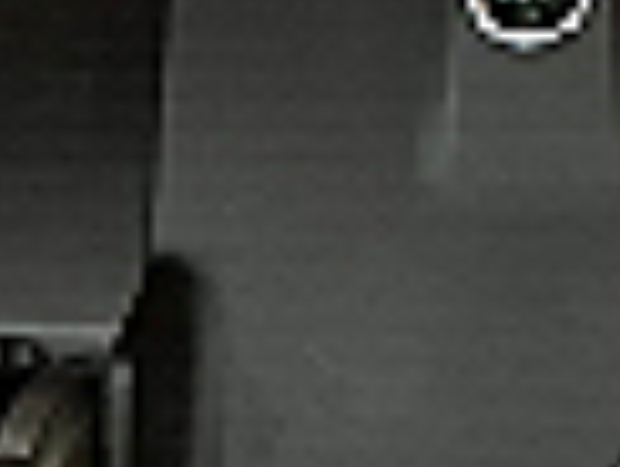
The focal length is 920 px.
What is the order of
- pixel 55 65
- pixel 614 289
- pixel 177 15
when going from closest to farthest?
pixel 614 289 < pixel 177 15 < pixel 55 65

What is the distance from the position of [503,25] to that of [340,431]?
0.195 m

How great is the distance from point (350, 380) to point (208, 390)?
6.4cm

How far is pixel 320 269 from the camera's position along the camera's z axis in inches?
16.39

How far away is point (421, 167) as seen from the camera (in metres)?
0.418

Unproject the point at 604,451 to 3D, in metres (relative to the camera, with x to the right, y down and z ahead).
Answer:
(0.121, 0.090, 0.390)

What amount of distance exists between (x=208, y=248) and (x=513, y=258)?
13.6cm

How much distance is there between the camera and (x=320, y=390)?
0.407 m

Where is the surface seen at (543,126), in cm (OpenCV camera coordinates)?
(10.2, -4.7, 41.2)

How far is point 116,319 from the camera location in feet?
1.495

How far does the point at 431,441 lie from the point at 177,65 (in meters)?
0.212

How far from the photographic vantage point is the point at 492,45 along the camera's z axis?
42.0 centimetres

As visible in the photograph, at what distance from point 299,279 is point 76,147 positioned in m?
0.153

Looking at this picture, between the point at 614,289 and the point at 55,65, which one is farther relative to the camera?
the point at 55,65

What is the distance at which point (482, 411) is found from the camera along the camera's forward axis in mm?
399

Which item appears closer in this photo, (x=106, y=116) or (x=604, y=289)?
(x=604, y=289)

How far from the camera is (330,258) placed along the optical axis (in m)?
0.417

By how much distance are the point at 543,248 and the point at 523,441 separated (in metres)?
0.083

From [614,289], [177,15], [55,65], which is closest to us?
[614,289]

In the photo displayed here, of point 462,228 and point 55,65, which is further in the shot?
point 55,65

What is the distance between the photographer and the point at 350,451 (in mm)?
403

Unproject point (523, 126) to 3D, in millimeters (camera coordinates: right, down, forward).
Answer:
(94, -47, 413)

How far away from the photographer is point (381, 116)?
0.424 metres
